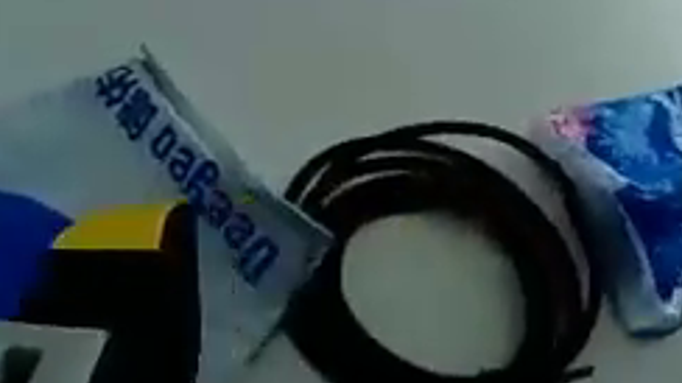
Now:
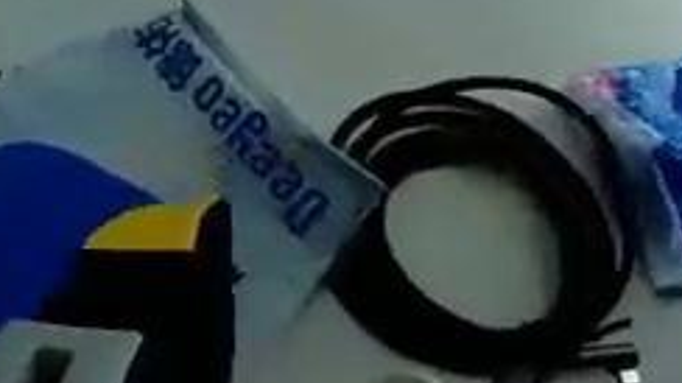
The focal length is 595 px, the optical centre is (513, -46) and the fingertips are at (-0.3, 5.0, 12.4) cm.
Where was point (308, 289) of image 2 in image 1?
[260, 337]
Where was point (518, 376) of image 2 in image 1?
out of view
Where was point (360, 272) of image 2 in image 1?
[314, 319]
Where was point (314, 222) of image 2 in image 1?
[265, 271]
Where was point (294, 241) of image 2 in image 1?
[248, 289]
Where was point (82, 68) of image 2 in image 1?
[46, 117]
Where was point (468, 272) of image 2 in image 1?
[427, 319]
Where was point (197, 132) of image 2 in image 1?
[154, 180]
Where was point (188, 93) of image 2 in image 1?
[145, 142]
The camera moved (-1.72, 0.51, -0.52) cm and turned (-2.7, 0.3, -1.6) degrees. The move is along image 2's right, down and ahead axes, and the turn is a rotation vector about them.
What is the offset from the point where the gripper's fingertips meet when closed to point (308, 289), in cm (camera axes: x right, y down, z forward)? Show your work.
In image 1: (260, 337)
Lens distortion: too large to triangulate
Depth by eye: about 14.3 cm
Right of the camera: about -5.8 cm
Down from the camera: about 9.6 cm
Offset = (right, down, depth) - fingertips = (-5.8, 9.6, 14.3) - (-0.3, 5.0, 12.4) = (-5.5, 4.6, 1.9) cm
Between the fingers? no
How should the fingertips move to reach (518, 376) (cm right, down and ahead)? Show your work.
In image 1: out of view, so can't triangulate
Depth by eye: about 14.6 cm
Right of the camera: about 0.2 cm
Down from the camera: about 12.7 cm
Offset = (right, down, depth) - fingertips = (0.2, 12.7, 14.6) - (-0.3, 5.0, 12.4) = (0.5, 7.7, 2.2) cm
Between the fingers? no
